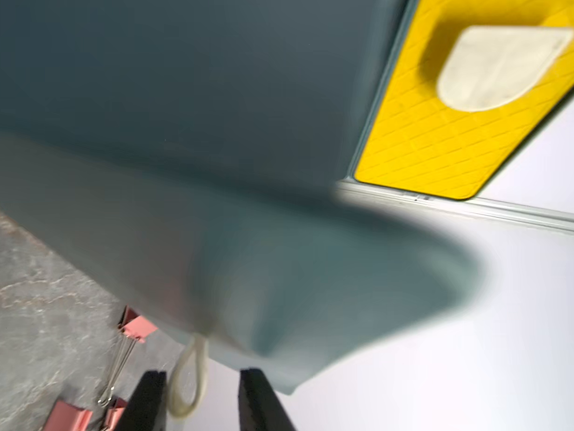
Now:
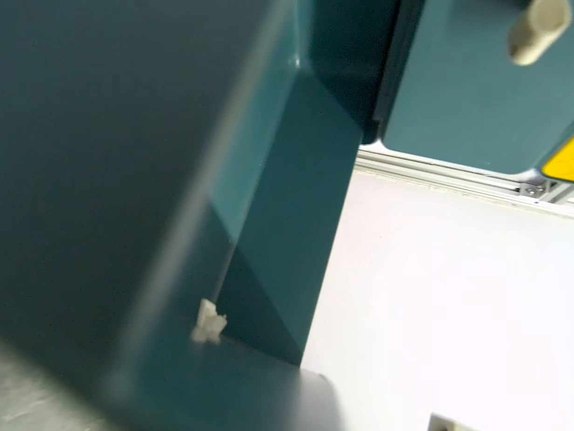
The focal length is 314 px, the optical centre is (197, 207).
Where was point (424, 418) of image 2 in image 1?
[342, 399]
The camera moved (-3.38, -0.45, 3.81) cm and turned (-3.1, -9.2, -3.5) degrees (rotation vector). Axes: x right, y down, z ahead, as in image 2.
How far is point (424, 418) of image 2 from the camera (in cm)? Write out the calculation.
In image 1: (342, 399)
Lens distortion: small, but non-square pixels can throw off triangulation
Estimated depth ≈ 53.0 cm
